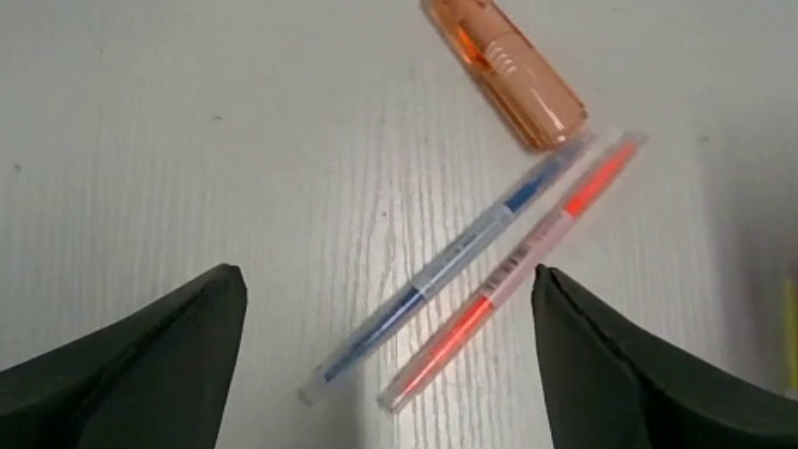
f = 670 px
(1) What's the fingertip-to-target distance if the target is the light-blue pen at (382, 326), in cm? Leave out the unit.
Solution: 9.5
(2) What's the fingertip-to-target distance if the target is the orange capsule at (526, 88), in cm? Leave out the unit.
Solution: 14.4
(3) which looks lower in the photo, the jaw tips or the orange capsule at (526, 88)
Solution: the jaw tips
